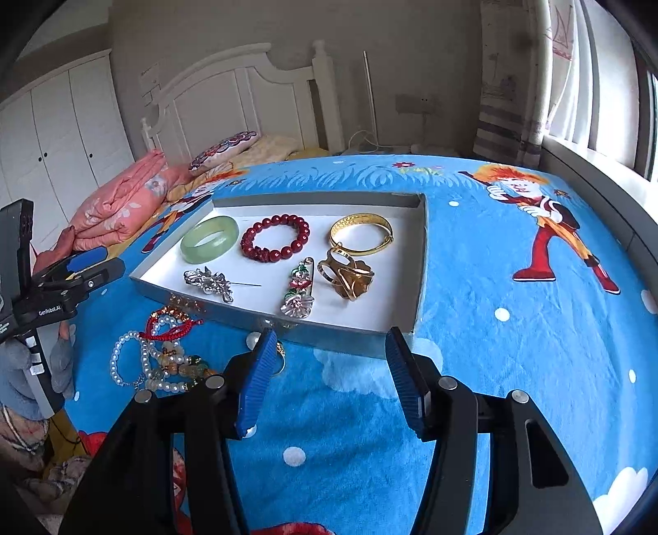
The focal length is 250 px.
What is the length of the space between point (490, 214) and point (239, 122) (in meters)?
1.357

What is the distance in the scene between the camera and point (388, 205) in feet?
0.844

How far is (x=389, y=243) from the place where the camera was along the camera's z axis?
0.743 feet

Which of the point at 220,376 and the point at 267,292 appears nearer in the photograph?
the point at 220,376

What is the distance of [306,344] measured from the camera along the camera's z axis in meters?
0.164

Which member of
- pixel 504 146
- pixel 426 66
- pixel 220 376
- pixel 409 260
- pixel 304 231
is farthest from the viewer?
pixel 426 66

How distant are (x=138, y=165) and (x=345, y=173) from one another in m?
1.196

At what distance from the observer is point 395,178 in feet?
1.158

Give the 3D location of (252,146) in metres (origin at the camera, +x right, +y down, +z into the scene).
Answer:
(-0.361, -0.580, 1.032)

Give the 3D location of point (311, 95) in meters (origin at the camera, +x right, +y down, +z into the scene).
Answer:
(-0.088, -0.819, 0.969)

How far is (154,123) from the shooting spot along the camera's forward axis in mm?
1297

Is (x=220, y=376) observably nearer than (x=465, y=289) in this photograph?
Yes

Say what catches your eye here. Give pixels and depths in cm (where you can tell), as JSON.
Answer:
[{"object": "dark red bead bracelet", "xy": [274, 238]}, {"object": "green jade bangle", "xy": [210, 240]}, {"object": "grey tray", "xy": [420, 264]}, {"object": "gold bangle", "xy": [361, 233]}, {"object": "silver brooch", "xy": [209, 281], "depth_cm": 21.6}, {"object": "flowered pin", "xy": [299, 294], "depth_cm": 18.4}]

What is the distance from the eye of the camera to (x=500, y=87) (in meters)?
0.489

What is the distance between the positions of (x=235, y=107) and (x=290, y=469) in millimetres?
1484

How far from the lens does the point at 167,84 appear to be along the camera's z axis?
1.035m

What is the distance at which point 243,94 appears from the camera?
102.8 centimetres

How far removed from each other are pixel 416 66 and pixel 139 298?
118.8 centimetres
